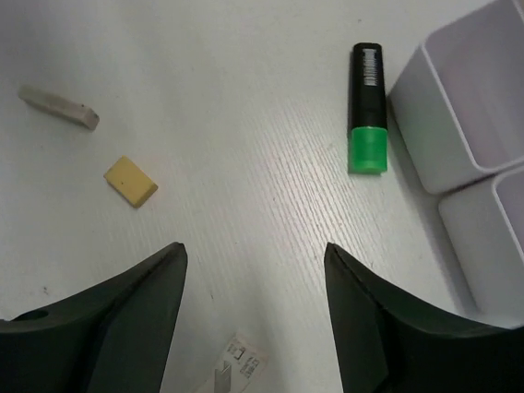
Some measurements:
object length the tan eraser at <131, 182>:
3.5 cm
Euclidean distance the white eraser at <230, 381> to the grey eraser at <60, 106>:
23.0 cm
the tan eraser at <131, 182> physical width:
2.2 cm
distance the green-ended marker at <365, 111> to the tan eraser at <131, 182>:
18.1 cm
